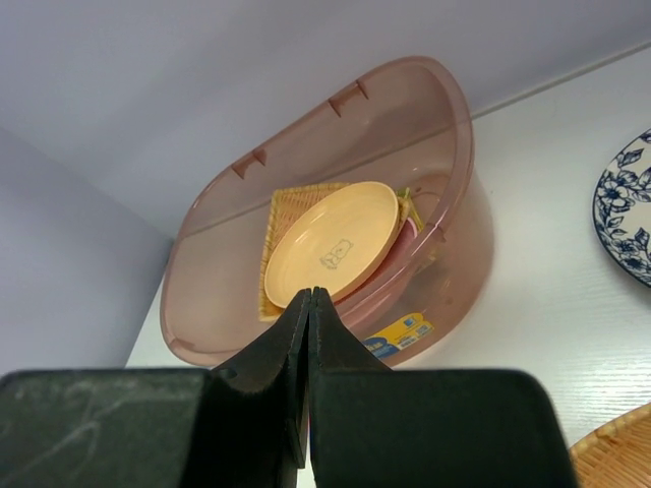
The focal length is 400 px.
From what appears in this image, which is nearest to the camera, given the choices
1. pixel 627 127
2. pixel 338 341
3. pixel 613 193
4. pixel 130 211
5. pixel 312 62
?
pixel 338 341

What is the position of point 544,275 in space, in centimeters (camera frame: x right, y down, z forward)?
(21.0, 2.7, 38.7)

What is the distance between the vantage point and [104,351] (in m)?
0.816

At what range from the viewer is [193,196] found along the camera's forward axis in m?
0.853

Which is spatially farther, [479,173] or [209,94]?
[209,94]

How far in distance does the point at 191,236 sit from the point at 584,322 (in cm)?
48.2

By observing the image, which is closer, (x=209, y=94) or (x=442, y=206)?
(x=442, y=206)

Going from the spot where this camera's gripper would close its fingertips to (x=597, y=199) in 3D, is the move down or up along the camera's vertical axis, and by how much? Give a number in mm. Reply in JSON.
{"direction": "up", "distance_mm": 64}

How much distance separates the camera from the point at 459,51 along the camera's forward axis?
524 mm

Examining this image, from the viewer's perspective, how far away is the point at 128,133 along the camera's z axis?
2.402 ft

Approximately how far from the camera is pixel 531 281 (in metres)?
0.392

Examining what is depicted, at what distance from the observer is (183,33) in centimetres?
55.9

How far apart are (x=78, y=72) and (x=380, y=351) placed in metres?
0.642

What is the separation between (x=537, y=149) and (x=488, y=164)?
0.188 ft

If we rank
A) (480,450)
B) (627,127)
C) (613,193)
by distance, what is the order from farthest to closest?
1. (627,127)
2. (613,193)
3. (480,450)

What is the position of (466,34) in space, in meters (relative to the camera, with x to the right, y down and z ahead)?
(0.176, -0.271, 0.505)

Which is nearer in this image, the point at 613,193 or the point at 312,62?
the point at 613,193

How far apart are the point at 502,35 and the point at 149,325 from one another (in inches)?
30.64

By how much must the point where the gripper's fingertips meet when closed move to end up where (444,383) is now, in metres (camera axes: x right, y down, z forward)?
(0.015, -0.008, -0.116)

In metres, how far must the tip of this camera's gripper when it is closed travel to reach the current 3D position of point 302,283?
0.353

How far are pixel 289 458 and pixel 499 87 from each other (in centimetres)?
60.6

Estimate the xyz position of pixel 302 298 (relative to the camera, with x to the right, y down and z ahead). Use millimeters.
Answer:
(-8, 17, 135)

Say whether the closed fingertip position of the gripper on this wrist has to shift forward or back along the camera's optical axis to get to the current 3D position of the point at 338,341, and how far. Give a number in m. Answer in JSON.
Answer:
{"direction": "back", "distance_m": 0.055}

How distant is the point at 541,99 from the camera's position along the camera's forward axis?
0.517m

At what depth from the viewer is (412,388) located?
0.033m

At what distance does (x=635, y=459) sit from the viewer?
10.34 inches

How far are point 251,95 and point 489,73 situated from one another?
0.349 meters
